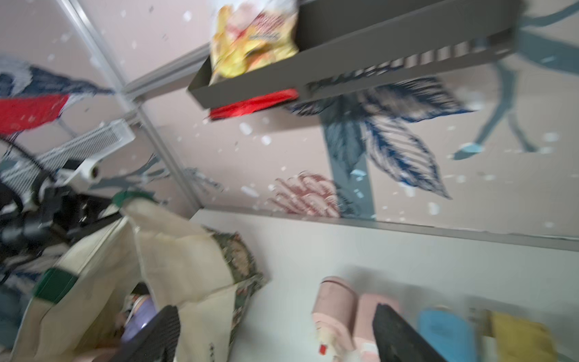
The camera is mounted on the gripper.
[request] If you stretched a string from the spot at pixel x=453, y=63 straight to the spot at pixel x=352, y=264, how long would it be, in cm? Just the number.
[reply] 35.2
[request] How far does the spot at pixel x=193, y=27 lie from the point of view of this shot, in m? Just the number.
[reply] 0.478
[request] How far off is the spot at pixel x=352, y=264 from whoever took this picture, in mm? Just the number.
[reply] 466
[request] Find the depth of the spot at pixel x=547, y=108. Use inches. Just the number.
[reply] 13.2
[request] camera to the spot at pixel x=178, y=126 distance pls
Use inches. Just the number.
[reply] 27.1
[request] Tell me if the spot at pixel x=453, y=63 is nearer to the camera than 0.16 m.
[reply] no
